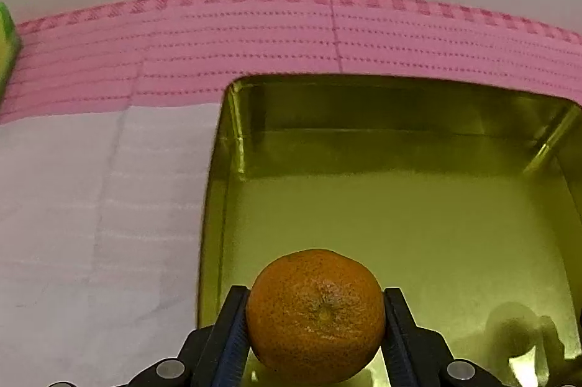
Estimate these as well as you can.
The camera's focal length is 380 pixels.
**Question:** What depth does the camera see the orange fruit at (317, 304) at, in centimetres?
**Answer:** About 9.8 cm.

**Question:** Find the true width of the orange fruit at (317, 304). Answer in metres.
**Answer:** About 0.038 m.

